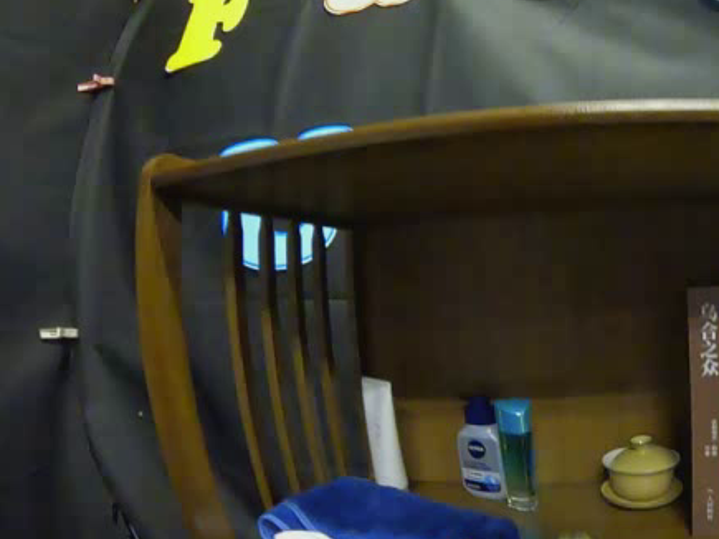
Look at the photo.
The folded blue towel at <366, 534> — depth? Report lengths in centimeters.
Roughly 39.0 cm.

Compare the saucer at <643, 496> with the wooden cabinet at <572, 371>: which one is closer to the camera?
The saucer is closest.

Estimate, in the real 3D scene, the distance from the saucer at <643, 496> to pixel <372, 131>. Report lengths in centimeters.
About 45.3 cm, straight-line.

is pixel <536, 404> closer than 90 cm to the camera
Yes

